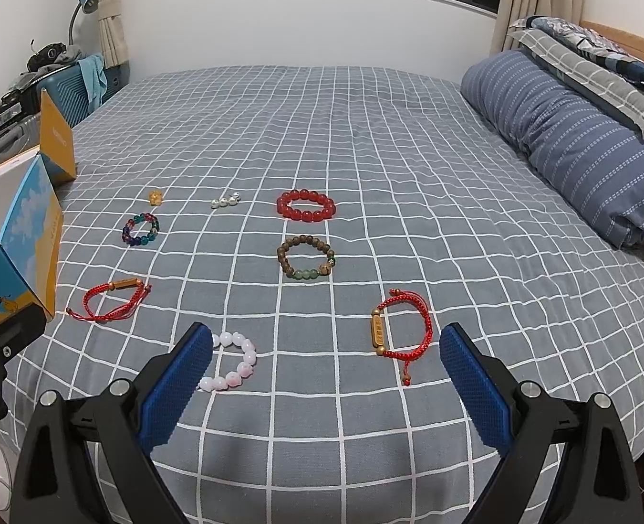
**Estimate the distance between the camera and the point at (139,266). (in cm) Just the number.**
28.8

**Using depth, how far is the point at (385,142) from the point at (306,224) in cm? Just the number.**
36.8

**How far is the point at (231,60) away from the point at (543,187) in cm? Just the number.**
121.2

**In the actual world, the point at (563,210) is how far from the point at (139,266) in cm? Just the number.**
69.0

